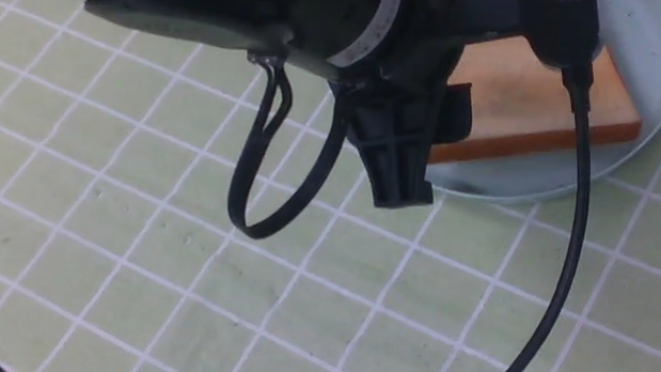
How far is the green checked tablecloth at pixel x=435, y=345 from me, looking through this camera, in m? Digits only. 0.476
need distance point x=148, y=211 to the green checked tablecloth at pixel x=435, y=345
[m] Digits only. 0.191
How far are point x=622, y=133 and point x=117, y=362 from each other, in m? Digits only. 0.290
Range to point x=408, y=292, in m? Digits only. 0.495
